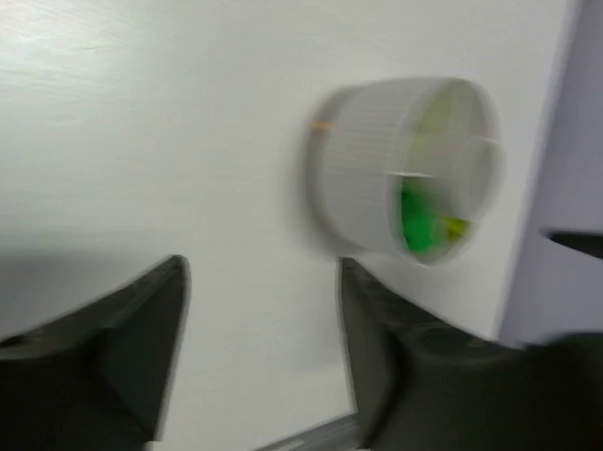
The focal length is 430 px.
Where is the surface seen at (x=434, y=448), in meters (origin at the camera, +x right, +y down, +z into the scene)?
(0.020, 0.034, 0.066)

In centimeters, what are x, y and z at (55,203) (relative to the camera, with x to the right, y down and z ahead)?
(-13.9, -1.3, 23.2)

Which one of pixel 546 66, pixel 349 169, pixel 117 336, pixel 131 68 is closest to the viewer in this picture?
pixel 117 336

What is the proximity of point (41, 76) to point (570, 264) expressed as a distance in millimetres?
782

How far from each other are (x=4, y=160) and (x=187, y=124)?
0.107 meters

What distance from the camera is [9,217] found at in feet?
0.714

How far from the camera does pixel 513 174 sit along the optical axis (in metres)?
0.640

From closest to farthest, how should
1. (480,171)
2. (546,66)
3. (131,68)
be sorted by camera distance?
(131,68) → (480,171) → (546,66)

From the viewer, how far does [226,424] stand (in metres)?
0.363

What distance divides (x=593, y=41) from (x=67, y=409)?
35.01 inches

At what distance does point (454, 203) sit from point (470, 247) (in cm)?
31.7

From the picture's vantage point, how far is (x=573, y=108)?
2.397 feet

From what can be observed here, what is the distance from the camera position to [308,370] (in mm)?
422

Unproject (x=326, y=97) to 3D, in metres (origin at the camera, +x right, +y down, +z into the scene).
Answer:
(0.020, -0.105, 0.352)

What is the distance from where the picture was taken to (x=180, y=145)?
0.903ft

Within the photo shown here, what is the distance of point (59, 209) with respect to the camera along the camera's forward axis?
234 mm

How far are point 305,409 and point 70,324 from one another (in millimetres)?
391

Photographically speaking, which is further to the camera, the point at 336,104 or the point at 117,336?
the point at 336,104

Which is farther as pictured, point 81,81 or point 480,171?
point 480,171

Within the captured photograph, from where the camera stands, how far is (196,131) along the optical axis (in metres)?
0.281

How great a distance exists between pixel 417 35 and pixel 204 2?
0.760ft

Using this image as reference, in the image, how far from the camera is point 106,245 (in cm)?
25.7
